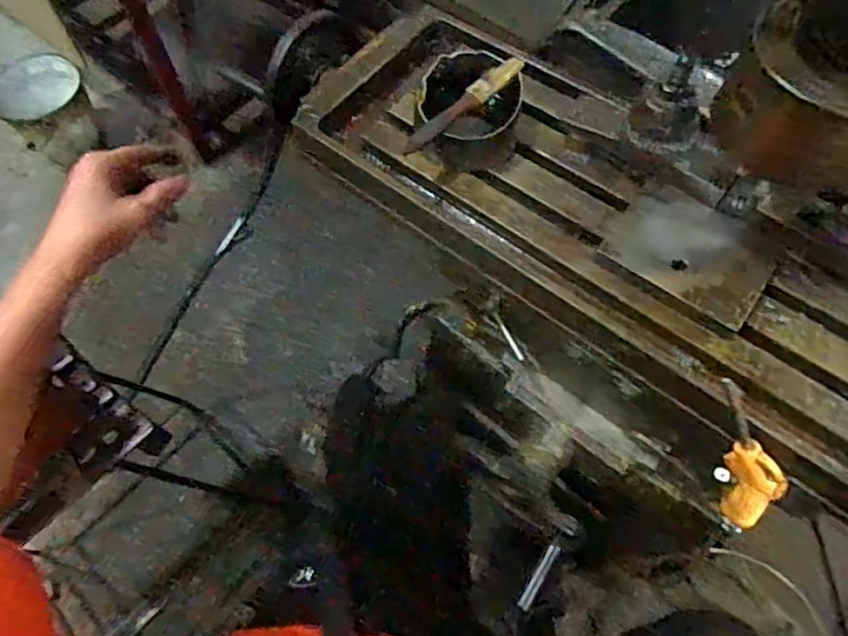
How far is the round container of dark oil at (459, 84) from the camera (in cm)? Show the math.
Opposite edges: (415, 100), (521, 100)
Actual size ≈ 10.7 cm
Size in pixels = 521 - 415 = 106 px
Focal length ≈ 580 px
Distance from the camera = focal length · actual size / size in pixels = 580 · 10.7 / 106 = 58.5 cm
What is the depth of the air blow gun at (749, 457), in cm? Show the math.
Opposite edges: (738, 387), (735, 532)
Actual size ≈ 12.6 cm
Size in pixels = √((738 - 735)² + (532 - 387)²) = 145 px
Distance from the camera = focal length · actual size / size in pixels = 580 · 12.6 / 145 = 50.4 cm
